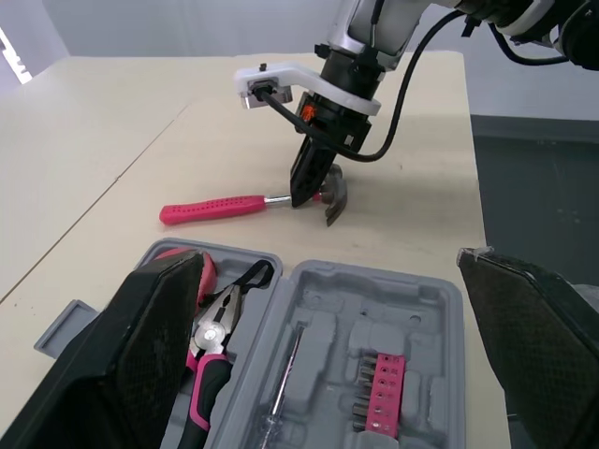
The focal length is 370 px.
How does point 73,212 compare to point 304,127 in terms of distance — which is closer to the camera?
point 304,127

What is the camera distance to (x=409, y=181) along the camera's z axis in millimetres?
357

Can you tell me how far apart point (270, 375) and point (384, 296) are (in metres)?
0.094

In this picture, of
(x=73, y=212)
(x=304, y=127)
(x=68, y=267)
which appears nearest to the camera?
(x=304, y=127)

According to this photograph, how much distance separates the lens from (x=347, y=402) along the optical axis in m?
0.211

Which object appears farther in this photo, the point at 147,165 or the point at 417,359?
the point at 147,165

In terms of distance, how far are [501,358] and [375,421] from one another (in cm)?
13.7

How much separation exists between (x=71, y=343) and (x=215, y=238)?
0.271m

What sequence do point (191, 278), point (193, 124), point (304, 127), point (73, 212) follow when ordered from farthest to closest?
point (193, 124) > point (73, 212) > point (304, 127) > point (191, 278)

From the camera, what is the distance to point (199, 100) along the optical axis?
0.534m

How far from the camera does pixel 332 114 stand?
286mm

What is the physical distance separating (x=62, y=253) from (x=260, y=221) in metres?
0.186

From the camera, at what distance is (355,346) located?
9.01 inches

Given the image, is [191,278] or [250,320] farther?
[250,320]

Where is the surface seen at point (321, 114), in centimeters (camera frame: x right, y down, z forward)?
(1.6, -8.8, 28.7)

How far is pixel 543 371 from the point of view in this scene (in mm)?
68

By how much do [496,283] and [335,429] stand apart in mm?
157

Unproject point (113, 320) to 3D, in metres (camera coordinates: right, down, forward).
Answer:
(-0.032, 0.016, 0.063)

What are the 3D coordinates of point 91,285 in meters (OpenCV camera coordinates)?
(-0.175, 0.048, 0.306)

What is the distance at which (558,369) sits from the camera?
0.064 m

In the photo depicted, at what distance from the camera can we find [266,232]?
0.327 m

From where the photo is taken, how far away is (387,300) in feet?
0.845

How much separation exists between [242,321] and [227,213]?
0.406 feet
